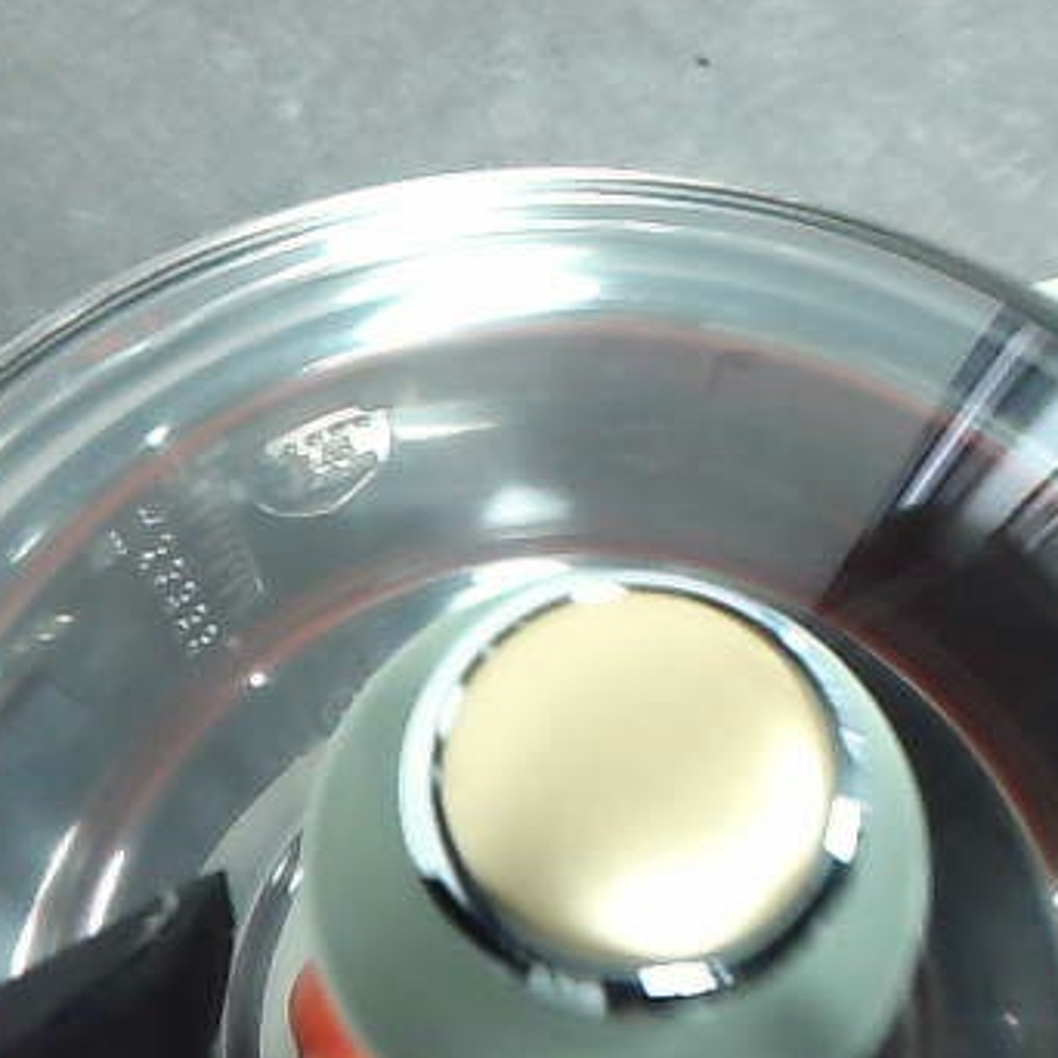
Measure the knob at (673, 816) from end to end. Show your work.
Physical size ≈ 4.1 cm
Edge pixels: (499, 641), (783, 926)
Size in pixels = √((783 − 499)² + (926 − 641)²) = 402 px
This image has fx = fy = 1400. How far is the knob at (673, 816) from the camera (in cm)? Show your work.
Distance from the camera = focal length × physical size ÷ size in pixels = 1400 × 4.1 ÷ 402 = 14.3 cm
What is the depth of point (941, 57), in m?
0.443
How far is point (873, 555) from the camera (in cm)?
26.1
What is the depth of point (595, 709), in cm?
14.4
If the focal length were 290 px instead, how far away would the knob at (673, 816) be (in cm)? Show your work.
Distance from the camera = focal length × physical size ÷ size in pixels = 290 × 4.1 ÷ 402 = 3.0 cm
